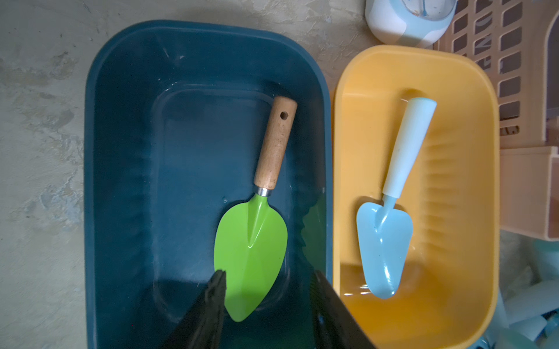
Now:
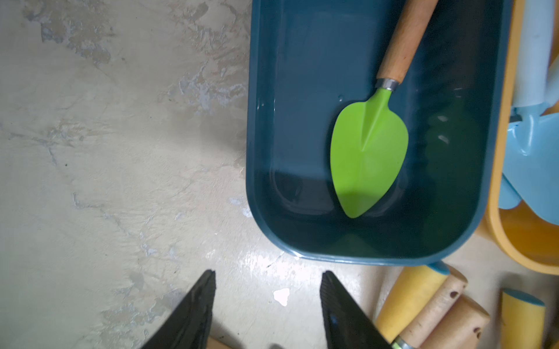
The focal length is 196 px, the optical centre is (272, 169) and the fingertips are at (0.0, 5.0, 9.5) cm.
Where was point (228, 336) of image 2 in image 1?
out of view
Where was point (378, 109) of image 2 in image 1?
[257, 210]
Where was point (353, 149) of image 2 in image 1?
[240, 246]
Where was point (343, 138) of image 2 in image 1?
[229, 237]
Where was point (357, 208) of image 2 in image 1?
[245, 310]
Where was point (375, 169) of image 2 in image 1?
[260, 264]
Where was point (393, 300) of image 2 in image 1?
out of view
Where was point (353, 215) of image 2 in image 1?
[240, 318]
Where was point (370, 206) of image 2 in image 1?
[258, 304]
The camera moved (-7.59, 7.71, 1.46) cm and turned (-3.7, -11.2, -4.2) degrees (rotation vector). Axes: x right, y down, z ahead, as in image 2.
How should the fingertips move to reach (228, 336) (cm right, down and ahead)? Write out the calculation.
Match in image 1: out of view, so can't triangulate
Depth by eye ≈ 20.9 cm
Right of the camera ≈ -4.7 cm
Down from the camera ≈ 16.7 cm
Offset = (right, down, depth) - fingertips = (-4.7, 16.7, 20.9) - (0.0, 5.0, 9.5) = (-4.7, 11.7, 11.4) cm
Between the fingers? no
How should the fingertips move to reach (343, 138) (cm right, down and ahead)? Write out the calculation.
Match in image 1: (229, 237)
Lens distortion: small
Without the rotation = (229, 237) rotated by (3.7, 11.2, 4.2) degrees = (264, 220)
Disparity in y = 220 - 138 = 82 px
Pixels from centre = 220 - 169 = 51 px
Depth = (focal length · move down - pixels from centre · move ahead) / disparity = (196 · 7.71 - 51 · 1.46) / 82 = (1511.16 - 74.46) / 82 = 1436.7 / 82 = 17.5 cm
Right of the camera = (x - centre x) · depth / focal length = (343 - 272) · 17.5 / 196 = 6.3 cm
Down from the camera = (y - centre y) · depth / focal length = (138 - 169) · 17.5 / 196 = -2.8 cm
Offset = (right, down, depth) - fingertips = (6.3, -2.8, 17.5) - (0.0, 5.0, 9.5) = (6.3, -7.8, 8.0) cm
Between the fingers? no
